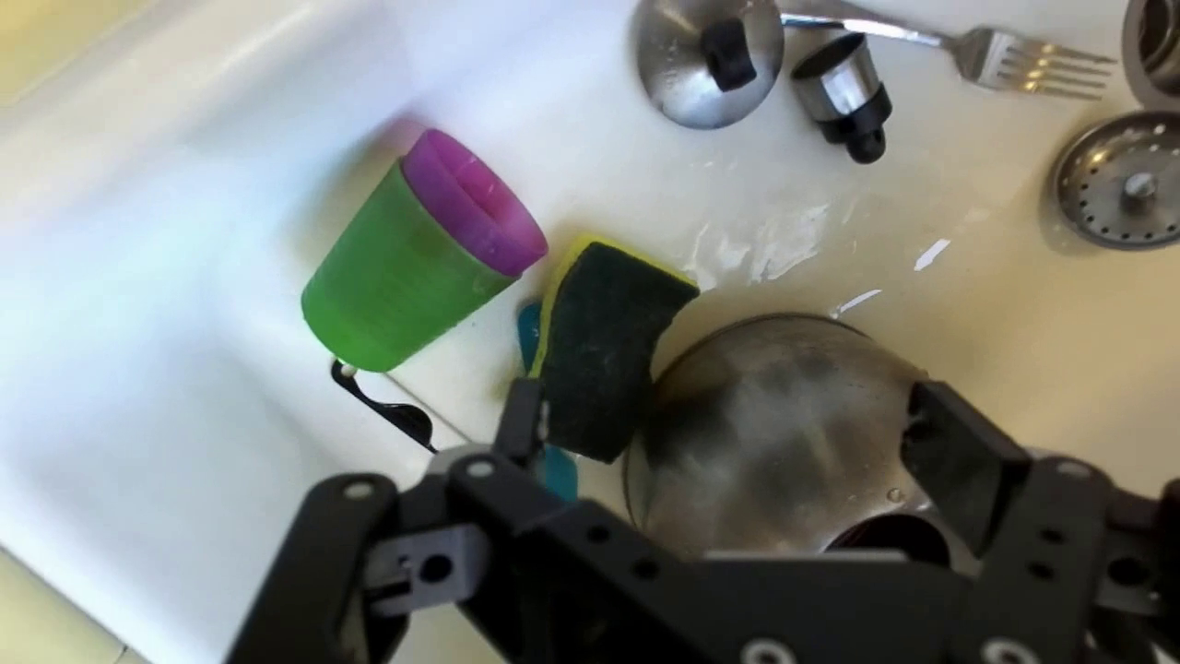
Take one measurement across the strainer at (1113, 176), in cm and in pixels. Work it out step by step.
Real span ≈ 7.2 cm
Opposite edges: (1113, 118), (1113, 248)
Apparent span = 248 − 118 = 130 px
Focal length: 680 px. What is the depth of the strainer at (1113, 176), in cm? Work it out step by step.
Distance from the camera = focal length × real span ÷ apparent span = 680 × 7.2 ÷ 130 = 37.7 cm
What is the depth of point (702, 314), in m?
0.390
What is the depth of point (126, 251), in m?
0.270
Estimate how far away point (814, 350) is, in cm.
35.1
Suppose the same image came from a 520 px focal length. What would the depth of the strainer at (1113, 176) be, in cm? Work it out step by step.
Distance from the camera = focal length × real span ÷ apparent span = 520 × 7.2 ÷ 130 = 28.8 cm
